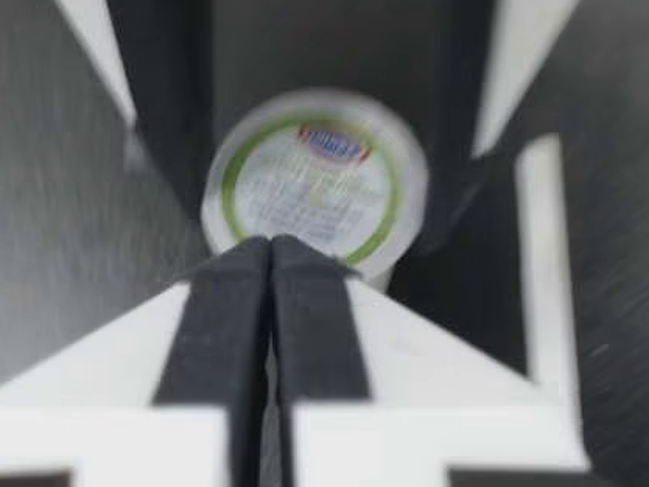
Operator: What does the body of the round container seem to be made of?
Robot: White or clear plastic
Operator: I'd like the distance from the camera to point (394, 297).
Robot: 10.2 inches
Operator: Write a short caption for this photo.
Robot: Gripper above a small round tub
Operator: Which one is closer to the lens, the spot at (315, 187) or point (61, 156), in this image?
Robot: the spot at (315, 187)
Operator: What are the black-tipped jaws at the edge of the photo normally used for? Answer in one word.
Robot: Gripping
